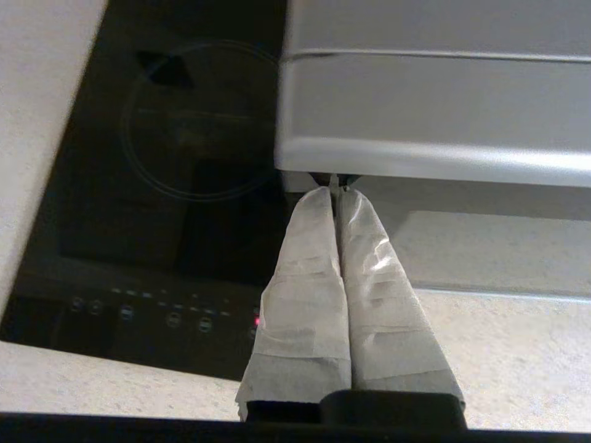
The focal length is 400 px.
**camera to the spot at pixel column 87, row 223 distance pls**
14.0 inches

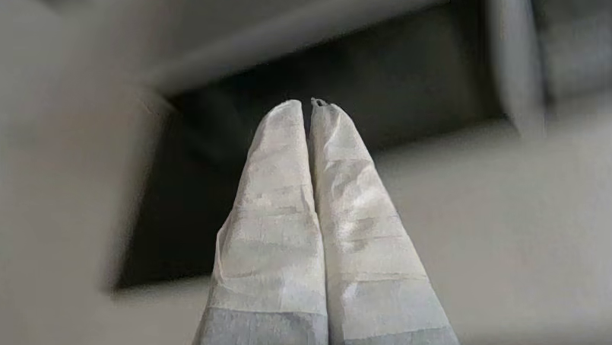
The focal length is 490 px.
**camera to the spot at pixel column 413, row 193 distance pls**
24.7 inches

